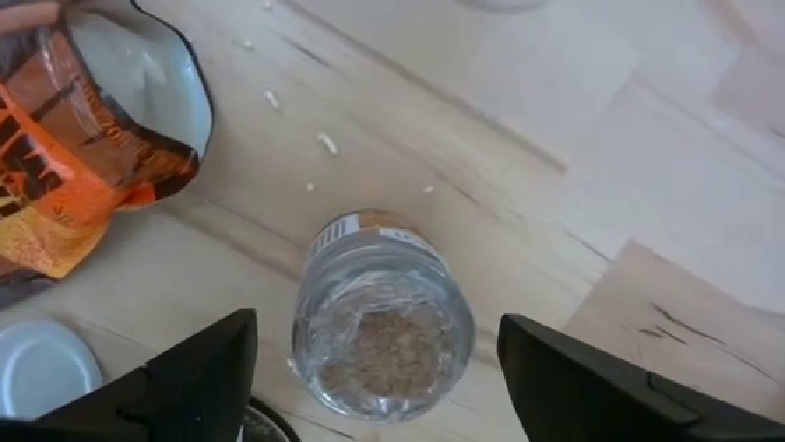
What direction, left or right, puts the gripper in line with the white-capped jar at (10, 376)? left
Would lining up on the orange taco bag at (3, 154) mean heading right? no
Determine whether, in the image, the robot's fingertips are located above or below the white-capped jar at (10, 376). above
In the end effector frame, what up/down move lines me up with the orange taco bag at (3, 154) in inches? 1.5 inches up
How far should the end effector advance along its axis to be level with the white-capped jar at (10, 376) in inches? ~0.3 inches
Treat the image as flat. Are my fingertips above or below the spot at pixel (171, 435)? above
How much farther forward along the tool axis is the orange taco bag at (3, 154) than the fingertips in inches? ~1.2 inches
